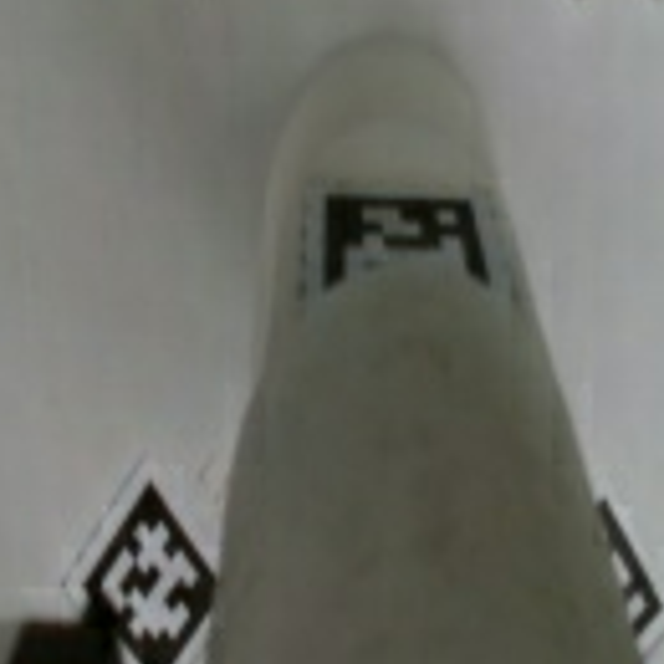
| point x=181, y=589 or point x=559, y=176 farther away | point x=181, y=589 |
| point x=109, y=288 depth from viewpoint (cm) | 14.9 |
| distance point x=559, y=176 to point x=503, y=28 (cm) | 1.9 |
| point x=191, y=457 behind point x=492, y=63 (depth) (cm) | 2.1 |
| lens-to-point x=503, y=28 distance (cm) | 13.5 |
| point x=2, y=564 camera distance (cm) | 16.3 |
